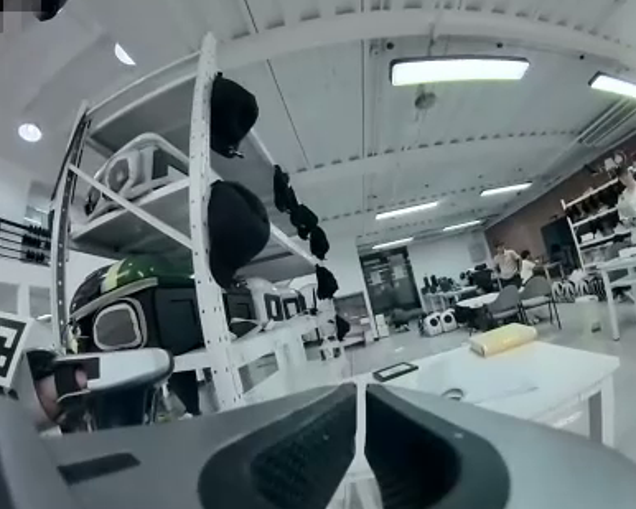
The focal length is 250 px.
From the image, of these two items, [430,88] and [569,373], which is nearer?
[569,373]

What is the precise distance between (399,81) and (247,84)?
47.69 inches

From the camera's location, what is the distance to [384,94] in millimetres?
2133

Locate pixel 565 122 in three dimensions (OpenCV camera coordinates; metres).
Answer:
(3.714, -2.123, 2.447)

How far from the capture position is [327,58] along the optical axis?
1.696 meters

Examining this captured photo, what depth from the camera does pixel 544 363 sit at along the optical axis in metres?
0.481

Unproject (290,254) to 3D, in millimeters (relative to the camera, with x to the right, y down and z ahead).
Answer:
(-163, 0, 1494)

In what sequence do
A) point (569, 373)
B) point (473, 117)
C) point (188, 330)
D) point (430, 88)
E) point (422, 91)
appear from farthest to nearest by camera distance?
point (473, 117) > point (430, 88) > point (422, 91) > point (188, 330) > point (569, 373)

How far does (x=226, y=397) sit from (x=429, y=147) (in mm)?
3594

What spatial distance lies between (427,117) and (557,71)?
1.647m

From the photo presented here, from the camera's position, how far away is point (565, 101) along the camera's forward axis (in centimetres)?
202.2

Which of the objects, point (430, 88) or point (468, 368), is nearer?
point (468, 368)

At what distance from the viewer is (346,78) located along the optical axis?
6.279ft

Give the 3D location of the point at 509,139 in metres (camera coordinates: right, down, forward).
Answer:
(2.825, -1.798, 2.895)

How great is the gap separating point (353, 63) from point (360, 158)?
4.936 feet

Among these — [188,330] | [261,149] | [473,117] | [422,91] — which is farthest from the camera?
[473,117]

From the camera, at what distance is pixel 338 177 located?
3.329 m

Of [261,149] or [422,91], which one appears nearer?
[261,149]

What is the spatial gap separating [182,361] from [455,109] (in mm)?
3253

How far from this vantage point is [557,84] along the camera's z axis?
1.789 meters

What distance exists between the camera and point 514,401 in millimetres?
386

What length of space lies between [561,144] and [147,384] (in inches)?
205.13

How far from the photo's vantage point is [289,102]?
2.119 meters
